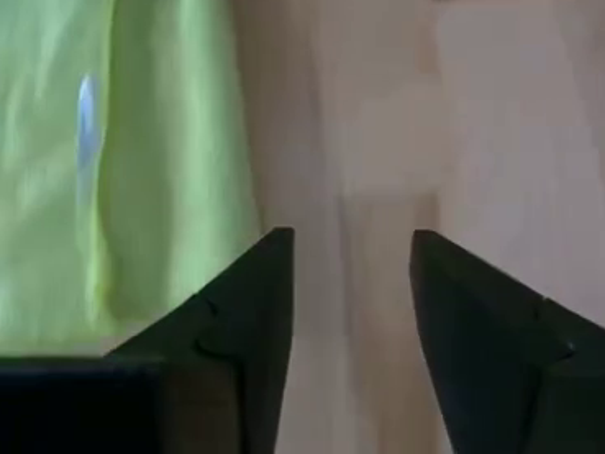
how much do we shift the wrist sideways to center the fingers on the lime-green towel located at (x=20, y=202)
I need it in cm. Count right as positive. -10.3
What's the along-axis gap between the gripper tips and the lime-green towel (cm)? 5.6
